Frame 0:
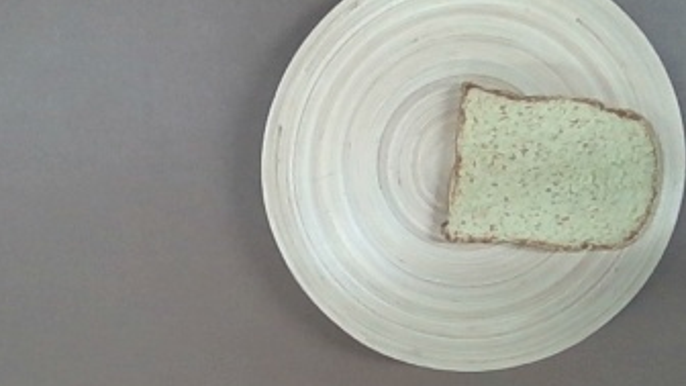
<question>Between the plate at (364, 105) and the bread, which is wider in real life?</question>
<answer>the plate</answer>
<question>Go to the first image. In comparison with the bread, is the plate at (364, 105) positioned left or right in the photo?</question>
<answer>left</answer>
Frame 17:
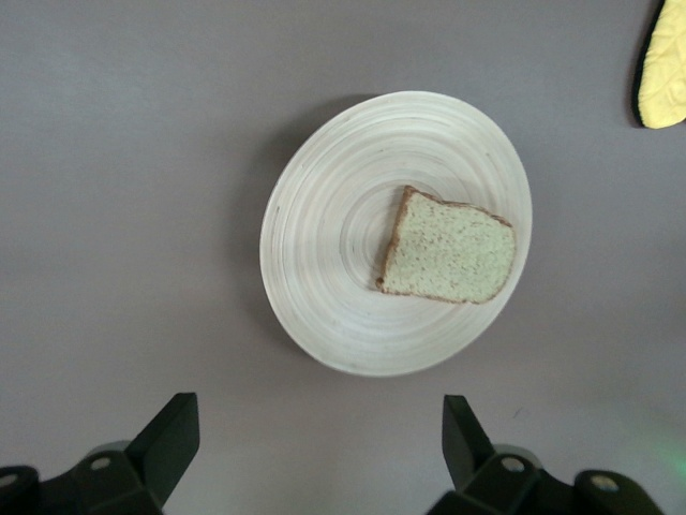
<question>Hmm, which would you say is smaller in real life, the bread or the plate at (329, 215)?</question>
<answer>the bread</answer>
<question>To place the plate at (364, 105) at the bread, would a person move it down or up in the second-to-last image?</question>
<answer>down</answer>
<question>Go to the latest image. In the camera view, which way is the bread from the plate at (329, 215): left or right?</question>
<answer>right</answer>
